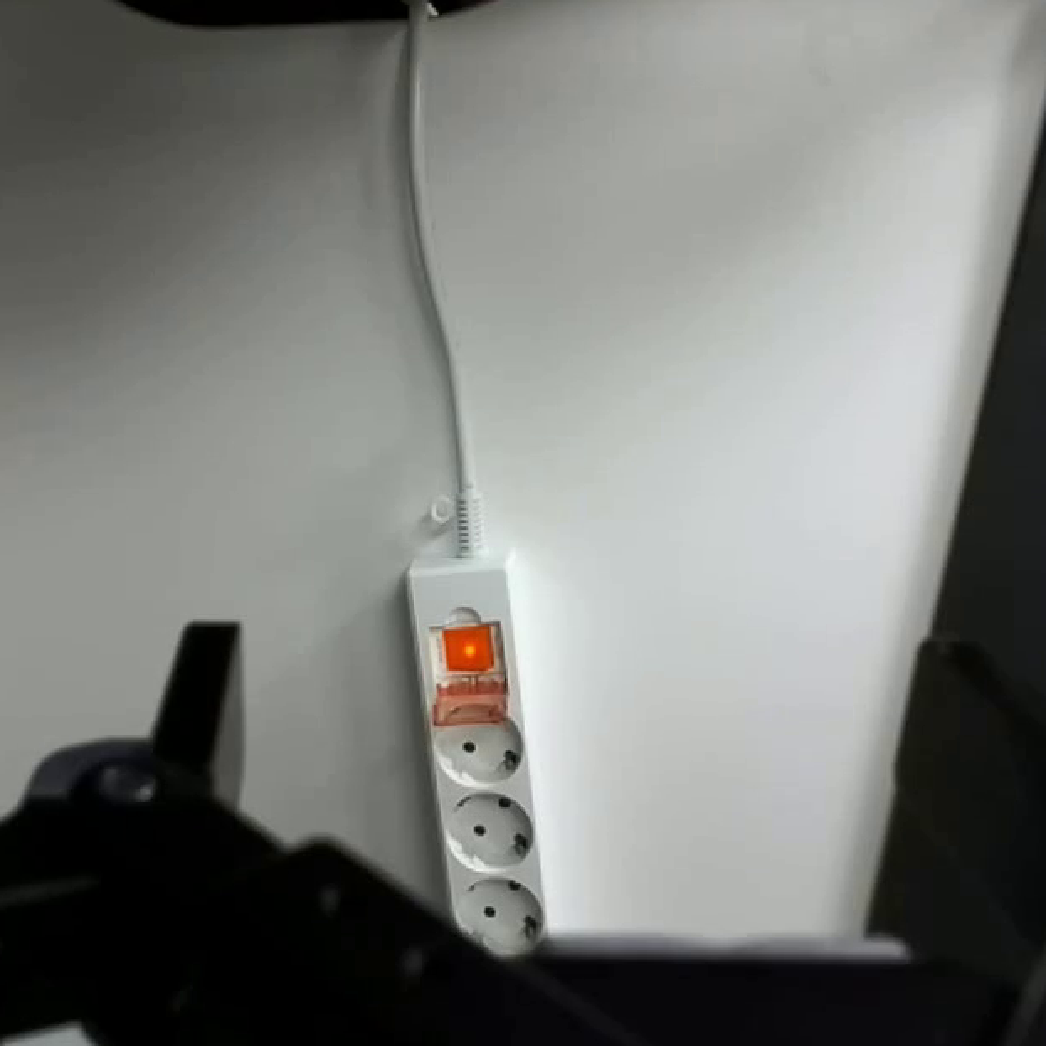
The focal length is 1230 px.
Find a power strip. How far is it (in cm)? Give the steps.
Pixel: (456, 586)
Opposite edges: (431, 760), (524, 751)
Size in pixels = sqrt((524 - 431)^2 + (760 - 751)^2) = 93 px
Physical size ≈ 4.4 cm
Distance from the camera = focal length * physical size / size in pixels = 1230 * 4.4 / 93 = 58.2 cm
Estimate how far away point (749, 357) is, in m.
0.55
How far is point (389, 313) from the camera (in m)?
0.57
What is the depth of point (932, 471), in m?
0.55
